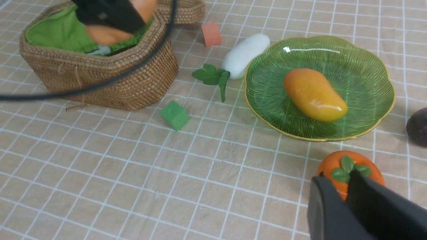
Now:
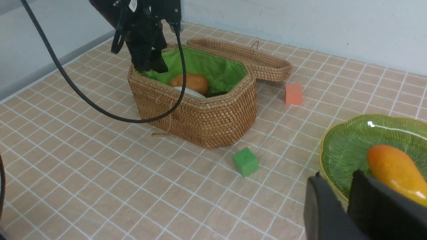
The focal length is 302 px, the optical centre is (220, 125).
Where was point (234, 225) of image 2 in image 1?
[175, 180]
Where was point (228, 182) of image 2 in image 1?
[161, 140]
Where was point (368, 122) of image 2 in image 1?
[284, 48]
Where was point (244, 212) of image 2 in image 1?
[182, 165]
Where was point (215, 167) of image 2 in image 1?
[144, 128]
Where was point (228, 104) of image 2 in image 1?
[140, 58]
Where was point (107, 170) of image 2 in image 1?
[28, 159]
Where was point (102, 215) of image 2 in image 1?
[32, 207]
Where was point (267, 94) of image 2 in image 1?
[185, 40]
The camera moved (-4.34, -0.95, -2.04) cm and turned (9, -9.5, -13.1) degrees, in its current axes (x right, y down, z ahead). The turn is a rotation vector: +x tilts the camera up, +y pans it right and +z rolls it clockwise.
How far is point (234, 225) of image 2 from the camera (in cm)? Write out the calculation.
In image 1: (175, 180)
Lens distortion: small
Without the rotation = (175, 180) rotated by (-9, 9.5, 13.1) degrees = (207, 223)
Disparity in x = 207 - 234 = -27 px
Pixels from centre = 207 - 220 = -13 px
Depth = (focal length × move right - pixels from centre × move ahead) / disparity = (302 × (-4.34) - (-13) × (-2.04)) / (-27) = (-1310.68 - 26.52) / (-27) = -1337.2 / (-27) = 49.5 cm
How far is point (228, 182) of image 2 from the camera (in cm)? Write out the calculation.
In image 1: (161, 140)
Lens distortion: small
Without the rotation = (161, 140) rotated by (-9, 9.5, 13.1) degrees = (204, 179)
Disparity in x = 204 - 228 = -24 px
Pixels from centre = 204 - 220 = -16 px
Depth = (focal length × move right - pixels from centre × move ahead) / disparity = (302 × (-4.34) - (-16) × (-2.04)) / (-24) = (-1310.68 - 32.64) / (-24) = -1343.32 / (-24) = 56.0 cm
